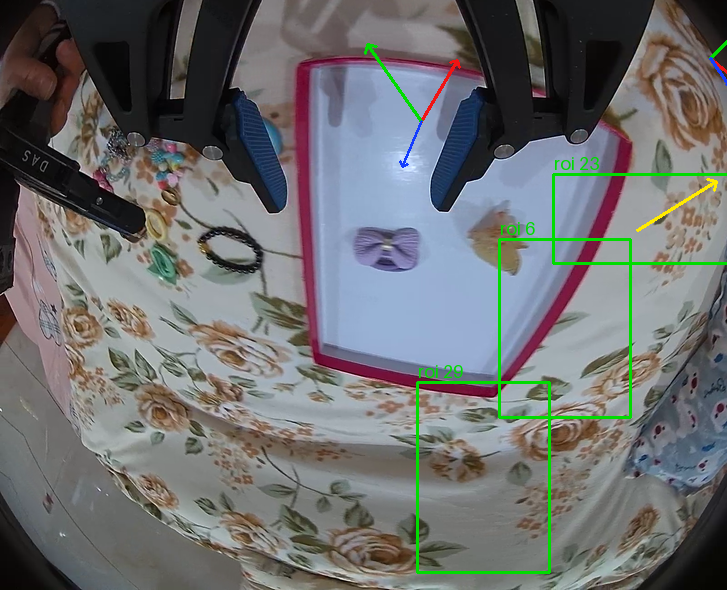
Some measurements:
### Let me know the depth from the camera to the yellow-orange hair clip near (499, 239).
168 millimeters

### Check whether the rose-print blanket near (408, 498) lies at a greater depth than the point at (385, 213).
Yep

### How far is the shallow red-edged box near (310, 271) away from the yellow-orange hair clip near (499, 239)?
147 millimeters

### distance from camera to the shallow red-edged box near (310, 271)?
228 millimeters

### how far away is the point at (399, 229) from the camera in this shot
208 millimeters

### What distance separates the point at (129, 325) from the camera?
415 millimeters

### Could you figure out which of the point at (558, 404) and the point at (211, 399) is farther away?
The point at (211, 399)

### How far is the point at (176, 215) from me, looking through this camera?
238 millimeters

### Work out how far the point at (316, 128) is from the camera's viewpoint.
168 millimeters

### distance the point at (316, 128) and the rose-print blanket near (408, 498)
537 millimeters

